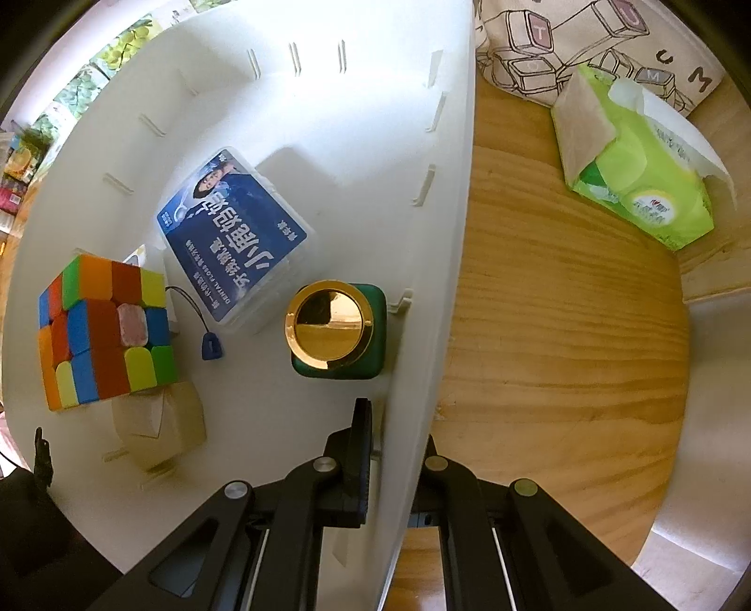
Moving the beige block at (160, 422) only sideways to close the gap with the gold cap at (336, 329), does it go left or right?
Right.
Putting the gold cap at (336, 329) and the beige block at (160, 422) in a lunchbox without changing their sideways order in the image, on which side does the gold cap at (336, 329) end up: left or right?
Right.
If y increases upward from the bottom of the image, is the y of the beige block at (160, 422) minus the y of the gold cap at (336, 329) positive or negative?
Negative.
